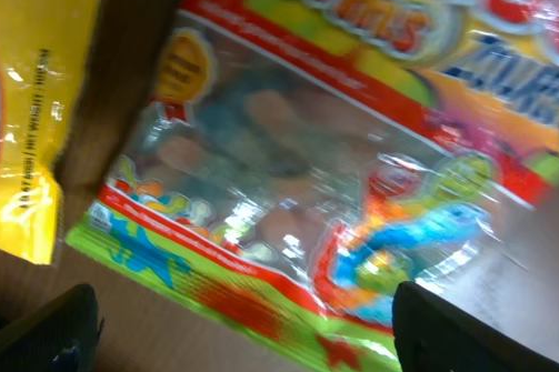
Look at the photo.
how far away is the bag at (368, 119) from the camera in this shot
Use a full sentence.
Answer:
From the lens, the bag at (368, 119) is about 0.110 metres away.
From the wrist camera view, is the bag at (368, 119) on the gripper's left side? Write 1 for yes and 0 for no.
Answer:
0
